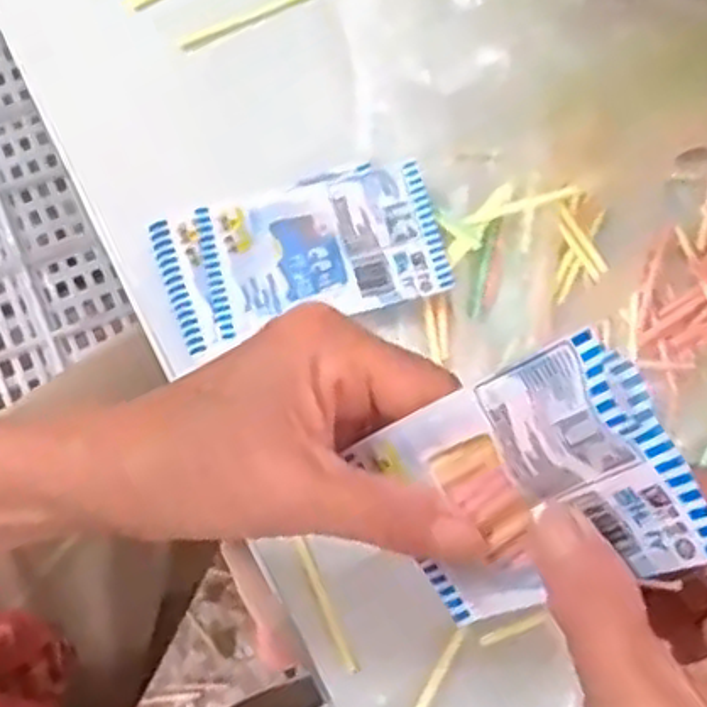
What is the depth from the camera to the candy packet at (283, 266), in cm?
43.9
